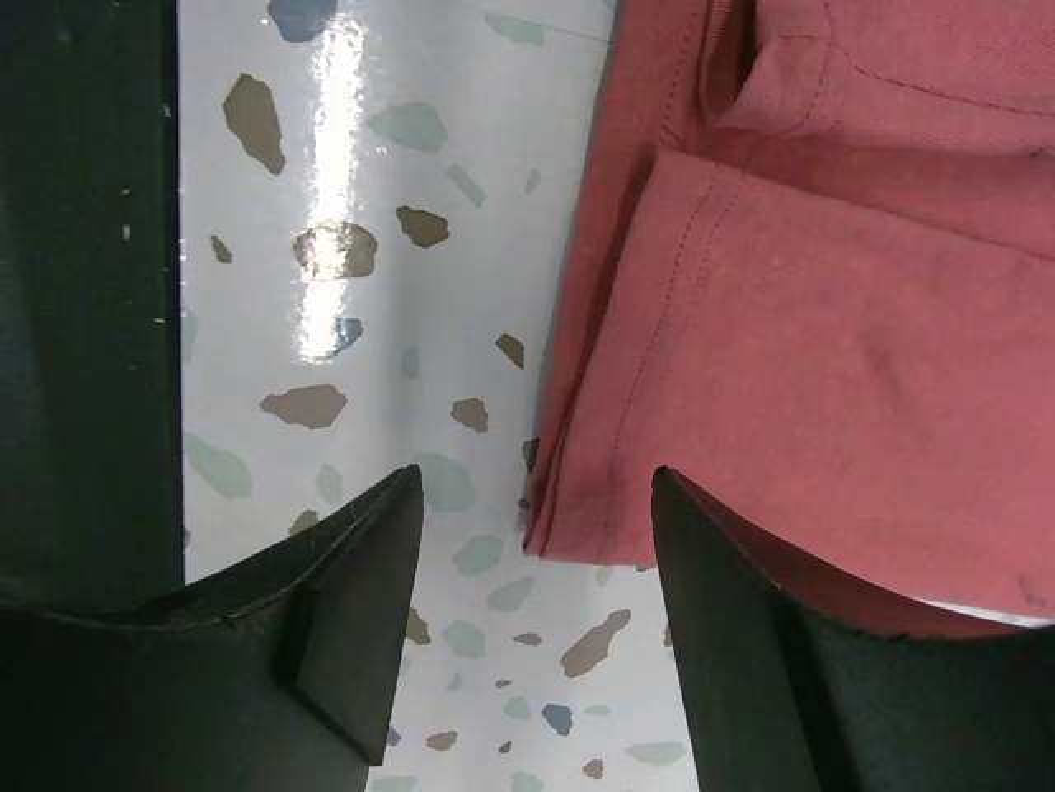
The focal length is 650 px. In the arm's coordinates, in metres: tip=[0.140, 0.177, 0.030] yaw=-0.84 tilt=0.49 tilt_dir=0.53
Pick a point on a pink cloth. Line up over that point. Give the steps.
Pink cloth: pixel (818, 330)
Spot straight below the gripper: (525, 435)
Gap right in the image ≈ 0.078 m
Gap up in the image ≈ 0.027 m
Image right, in the arm's axes = (cos(yaw), sin(yaw)) = (cos(-0.84), sin(-0.84)) = (0.667, -0.745)
Image up, in the arm's axes = (-sin(yaw), cos(yaw)) = (0.745, 0.667)
Move = gap right · image right + gap up · image up = 0.078 · (0.667, -0.745) + 0.027 · (0.745, 0.667) = (0.072, -0.040) m
New position = tip + move = (0.140, 0.177) + (0.072, -0.040) = (0.212, 0.137) m
Distance to move = √(0.072² + (-0.040)²) = 0.082 m
Lined up before moving (within 0.02 m)? 0.082 ≥ 0.02, so no
